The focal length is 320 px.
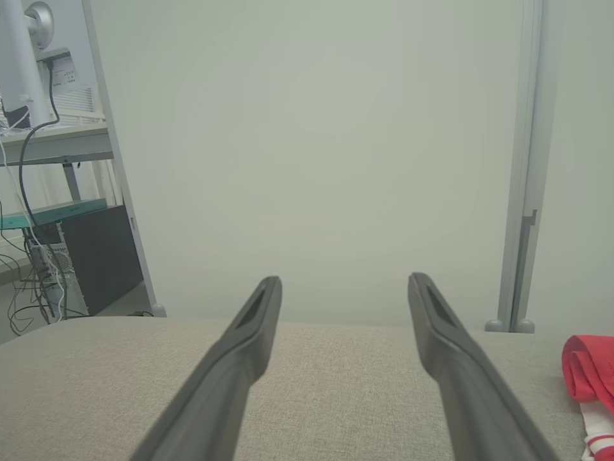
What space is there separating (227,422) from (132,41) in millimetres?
964

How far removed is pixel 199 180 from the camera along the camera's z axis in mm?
872

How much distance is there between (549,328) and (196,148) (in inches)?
38.54

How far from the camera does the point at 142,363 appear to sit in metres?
0.44

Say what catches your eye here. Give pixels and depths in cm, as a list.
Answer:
- monitor [15,58]: 100.4 cm

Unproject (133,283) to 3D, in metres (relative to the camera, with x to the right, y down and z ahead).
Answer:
(-1.039, 0.326, 1.984)

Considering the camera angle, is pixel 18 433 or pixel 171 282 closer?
pixel 18 433

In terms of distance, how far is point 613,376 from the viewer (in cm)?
25.2

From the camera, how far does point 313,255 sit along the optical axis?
827mm

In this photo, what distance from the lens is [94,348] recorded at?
51.5cm

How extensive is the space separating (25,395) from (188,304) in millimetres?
595

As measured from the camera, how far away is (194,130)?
0.83m

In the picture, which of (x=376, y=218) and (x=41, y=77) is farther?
(x=41, y=77)

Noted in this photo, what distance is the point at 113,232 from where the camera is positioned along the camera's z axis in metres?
1.81

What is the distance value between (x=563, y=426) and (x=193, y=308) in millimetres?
948

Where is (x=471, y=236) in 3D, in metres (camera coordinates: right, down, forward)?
(0.378, 0.013, 0.692)

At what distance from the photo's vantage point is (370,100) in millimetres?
692

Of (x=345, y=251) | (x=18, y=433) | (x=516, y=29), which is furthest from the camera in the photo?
(x=345, y=251)
